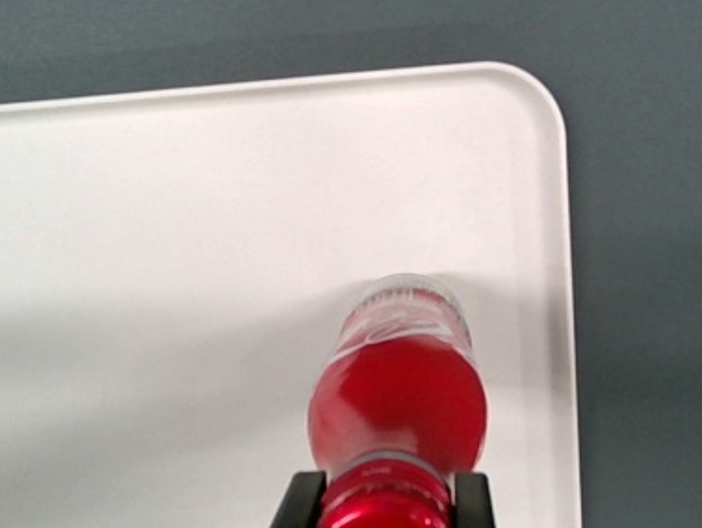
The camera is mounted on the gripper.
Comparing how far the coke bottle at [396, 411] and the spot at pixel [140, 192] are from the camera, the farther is the spot at pixel [140, 192].
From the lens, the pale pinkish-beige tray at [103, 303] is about 351 mm away.
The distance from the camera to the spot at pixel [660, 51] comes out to 304 mm.
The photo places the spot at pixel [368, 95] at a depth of 319 mm.
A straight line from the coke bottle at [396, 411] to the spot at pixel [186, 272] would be 192 mm long.
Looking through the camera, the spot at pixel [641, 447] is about 343 mm away.
